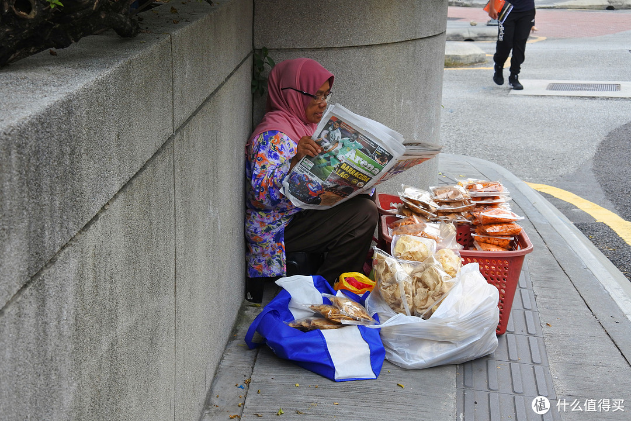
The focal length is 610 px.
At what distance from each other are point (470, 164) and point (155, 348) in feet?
16.8

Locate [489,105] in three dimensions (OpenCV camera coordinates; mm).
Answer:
(2644, -1590, 9258)

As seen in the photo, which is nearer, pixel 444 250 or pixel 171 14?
pixel 171 14

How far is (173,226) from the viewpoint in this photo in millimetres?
1848

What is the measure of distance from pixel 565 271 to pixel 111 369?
3.30 meters

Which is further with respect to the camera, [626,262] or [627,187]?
[627,187]

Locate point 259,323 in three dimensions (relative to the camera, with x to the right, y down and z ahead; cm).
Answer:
(-26, 52, 279)

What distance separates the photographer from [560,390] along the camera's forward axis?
2691 millimetres

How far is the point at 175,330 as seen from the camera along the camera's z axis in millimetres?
1924

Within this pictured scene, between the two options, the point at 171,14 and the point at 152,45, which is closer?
the point at 152,45

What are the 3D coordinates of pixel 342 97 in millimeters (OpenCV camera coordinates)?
(160, -667, 3602)

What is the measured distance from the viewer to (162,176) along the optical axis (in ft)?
5.57

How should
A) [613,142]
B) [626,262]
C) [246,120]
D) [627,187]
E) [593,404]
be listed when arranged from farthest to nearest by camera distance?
[613,142]
[627,187]
[626,262]
[246,120]
[593,404]

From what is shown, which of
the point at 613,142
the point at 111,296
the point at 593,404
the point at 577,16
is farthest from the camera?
the point at 577,16

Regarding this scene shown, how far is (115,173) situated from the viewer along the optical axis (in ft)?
4.32

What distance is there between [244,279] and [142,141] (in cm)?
187

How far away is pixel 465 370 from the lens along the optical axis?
2.81 meters

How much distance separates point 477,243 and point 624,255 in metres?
2.18

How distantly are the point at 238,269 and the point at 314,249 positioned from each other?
485mm

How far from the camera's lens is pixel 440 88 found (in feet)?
14.6

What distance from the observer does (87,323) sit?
1209 millimetres

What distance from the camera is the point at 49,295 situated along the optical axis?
103cm

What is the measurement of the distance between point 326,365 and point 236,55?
1435 mm
